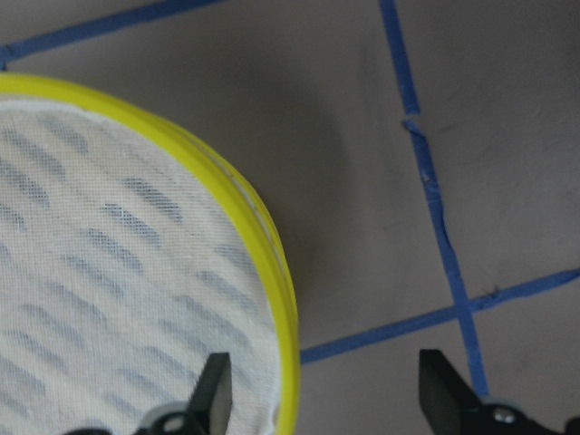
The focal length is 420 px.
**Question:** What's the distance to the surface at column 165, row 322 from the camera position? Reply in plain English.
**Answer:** From the viewpoint of this photo, the surface at column 165, row 322 is 19 centimeters away.

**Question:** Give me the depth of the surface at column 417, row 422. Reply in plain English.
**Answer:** The surface at column 417, row 422 sits 29 centimeters from the camera.

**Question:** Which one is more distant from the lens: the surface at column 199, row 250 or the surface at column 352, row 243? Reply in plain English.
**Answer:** Of the surface at column 199, row 250 and the surface at column 352, row 243, the camera is farther from the surface at column 352, row 243.

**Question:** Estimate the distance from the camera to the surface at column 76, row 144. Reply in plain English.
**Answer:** The range from the camera to the surface at column 76, row 144 is 18 centimeters.

